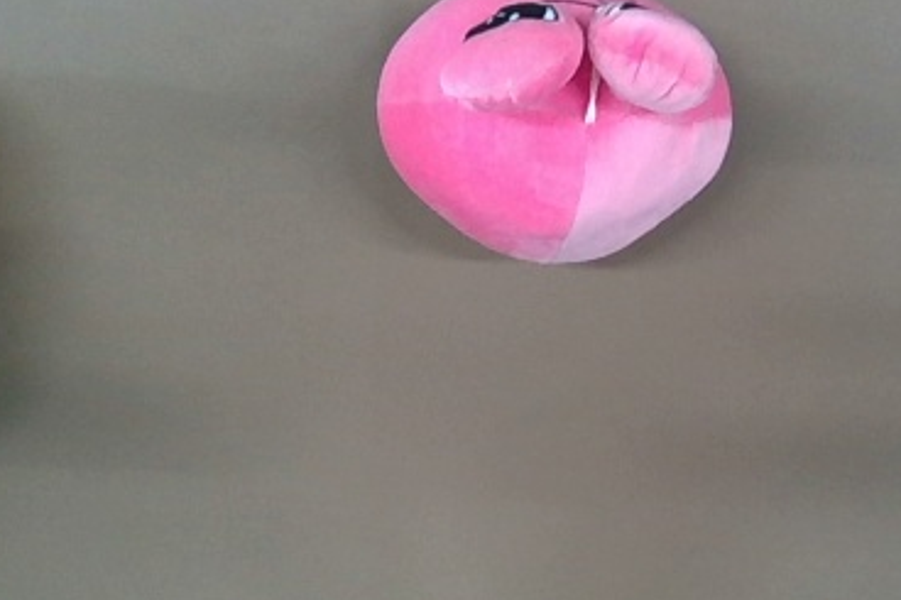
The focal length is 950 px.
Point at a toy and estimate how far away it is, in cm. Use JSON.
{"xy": [552, 106], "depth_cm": 41.0}
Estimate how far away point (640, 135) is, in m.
0.425
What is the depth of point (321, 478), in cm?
65.2
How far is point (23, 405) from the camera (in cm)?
63.6
